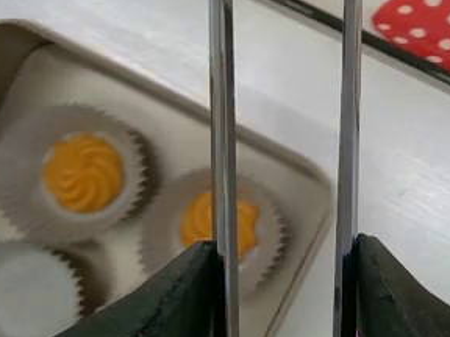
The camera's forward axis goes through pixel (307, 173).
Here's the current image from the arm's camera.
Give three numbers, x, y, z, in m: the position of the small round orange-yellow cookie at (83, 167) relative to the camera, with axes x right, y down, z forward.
(-0.116, -0.003, 0.318)
